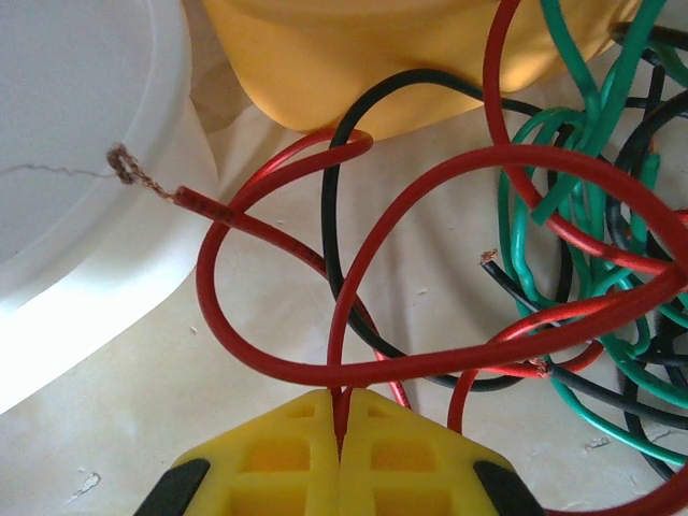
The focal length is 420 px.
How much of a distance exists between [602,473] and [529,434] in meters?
0.020

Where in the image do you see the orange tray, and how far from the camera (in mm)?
(366, 55), 100 mm

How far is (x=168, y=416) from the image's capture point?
0.117 metres

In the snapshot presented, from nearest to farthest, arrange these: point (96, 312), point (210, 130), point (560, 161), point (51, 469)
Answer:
point (560, 161) < point (96, 312) < point (51, 469) < point (210, 130)

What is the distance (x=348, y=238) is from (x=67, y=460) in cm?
10.0

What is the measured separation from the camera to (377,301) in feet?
0.410

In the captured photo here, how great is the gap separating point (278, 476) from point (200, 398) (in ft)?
0.213

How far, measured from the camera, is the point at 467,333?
0.122m

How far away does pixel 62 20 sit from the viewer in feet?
0.511

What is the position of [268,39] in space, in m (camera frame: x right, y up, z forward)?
(-0.016, 0.052, 0.097)

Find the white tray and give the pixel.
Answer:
[75, 215]

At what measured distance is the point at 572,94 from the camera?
0.145 metres

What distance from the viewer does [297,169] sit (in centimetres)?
9.5

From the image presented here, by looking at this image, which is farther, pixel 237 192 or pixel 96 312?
pixel 237 192

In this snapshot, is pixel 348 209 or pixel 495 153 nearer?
pixel 495 153

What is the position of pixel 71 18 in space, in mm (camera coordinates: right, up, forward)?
(-99, 90, 156)

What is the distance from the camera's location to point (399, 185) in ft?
0.447

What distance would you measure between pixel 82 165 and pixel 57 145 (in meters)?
0.012

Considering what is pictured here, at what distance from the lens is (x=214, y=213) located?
82 millimetres
